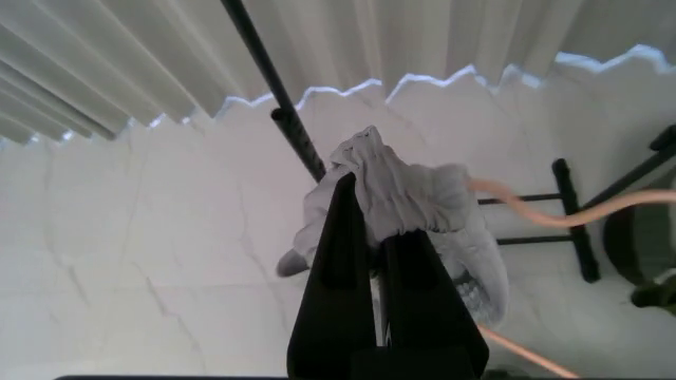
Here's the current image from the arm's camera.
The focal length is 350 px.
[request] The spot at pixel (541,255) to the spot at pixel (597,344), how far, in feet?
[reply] Around 1 ft, point to point.
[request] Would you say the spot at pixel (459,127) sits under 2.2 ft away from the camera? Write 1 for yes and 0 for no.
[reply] 0
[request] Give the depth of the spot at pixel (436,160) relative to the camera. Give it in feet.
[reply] The depth is 4 ft.
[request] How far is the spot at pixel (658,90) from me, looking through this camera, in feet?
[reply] Its depth is about 4 ft.
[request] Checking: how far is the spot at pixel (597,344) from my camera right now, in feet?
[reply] I'd estimate 3 ft.
